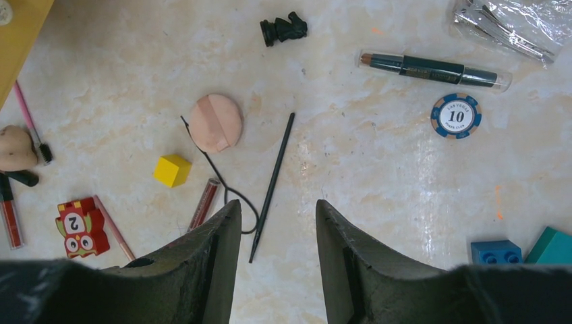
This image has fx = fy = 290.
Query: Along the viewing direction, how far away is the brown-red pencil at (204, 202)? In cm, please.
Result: 31.3 centimeters.
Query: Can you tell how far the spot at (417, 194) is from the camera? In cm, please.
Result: 27.2 centimeters, roughly.
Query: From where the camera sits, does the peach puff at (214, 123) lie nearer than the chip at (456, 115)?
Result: No.
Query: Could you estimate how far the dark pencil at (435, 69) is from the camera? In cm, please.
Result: Somewhere near 24.3 centimeters.
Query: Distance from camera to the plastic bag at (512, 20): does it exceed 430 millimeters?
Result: No.
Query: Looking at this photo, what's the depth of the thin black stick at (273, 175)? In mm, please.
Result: Estimated at 299 millimeters.
